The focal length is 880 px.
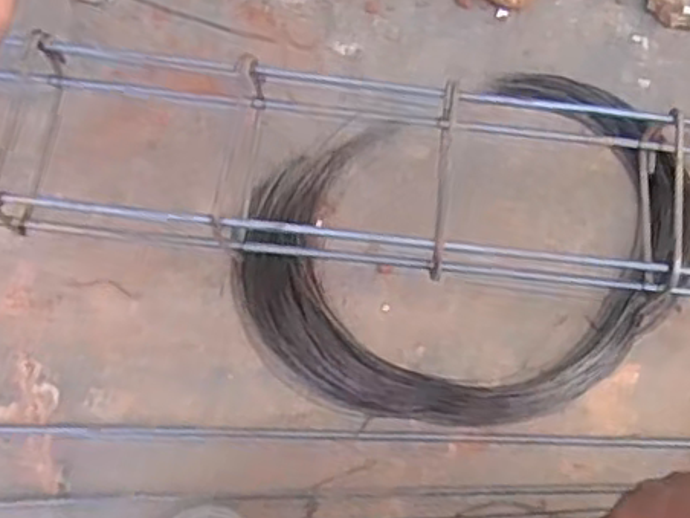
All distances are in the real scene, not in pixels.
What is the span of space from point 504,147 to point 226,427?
37.8 centimetres

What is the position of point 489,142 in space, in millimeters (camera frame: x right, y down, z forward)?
(147, -118, 881)

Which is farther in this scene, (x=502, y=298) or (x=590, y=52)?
(x=590, y=52)

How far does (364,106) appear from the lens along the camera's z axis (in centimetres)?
91.2

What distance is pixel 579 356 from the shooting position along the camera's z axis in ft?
2.605

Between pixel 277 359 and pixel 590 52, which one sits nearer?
pixel 277 359

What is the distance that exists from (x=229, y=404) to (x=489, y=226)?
11.66 inches

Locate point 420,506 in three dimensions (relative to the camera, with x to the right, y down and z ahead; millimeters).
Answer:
(66, 212, 766)

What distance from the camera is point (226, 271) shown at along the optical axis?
85.9cm

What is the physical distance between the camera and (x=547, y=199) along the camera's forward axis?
2.824ft

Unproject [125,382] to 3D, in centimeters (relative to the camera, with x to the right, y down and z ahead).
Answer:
(-19.7, 11.2, 84.3)

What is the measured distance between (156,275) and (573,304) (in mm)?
396

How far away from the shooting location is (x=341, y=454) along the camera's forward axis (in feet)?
2.594

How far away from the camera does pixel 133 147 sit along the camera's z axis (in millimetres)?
932

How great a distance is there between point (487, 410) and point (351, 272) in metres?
0.182

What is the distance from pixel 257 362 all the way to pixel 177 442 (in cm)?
9.6

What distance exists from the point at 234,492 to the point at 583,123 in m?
0.483

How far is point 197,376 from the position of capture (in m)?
0.835

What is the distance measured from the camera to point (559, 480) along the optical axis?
2.519 feet

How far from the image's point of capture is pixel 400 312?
0.833m
